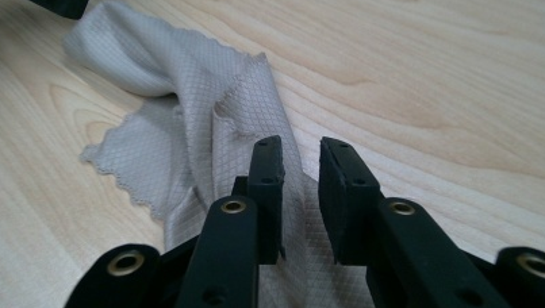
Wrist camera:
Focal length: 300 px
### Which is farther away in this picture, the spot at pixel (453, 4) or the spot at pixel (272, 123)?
The farther one is the spot at pixel (453, 4).

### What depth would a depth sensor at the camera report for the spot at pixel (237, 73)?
Estimated at 0.174 meters.

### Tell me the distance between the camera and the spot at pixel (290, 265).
The camera is 0.096 meters from the spot at pixel (290, 265).

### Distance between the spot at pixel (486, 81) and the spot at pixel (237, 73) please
0.151 meters or so.

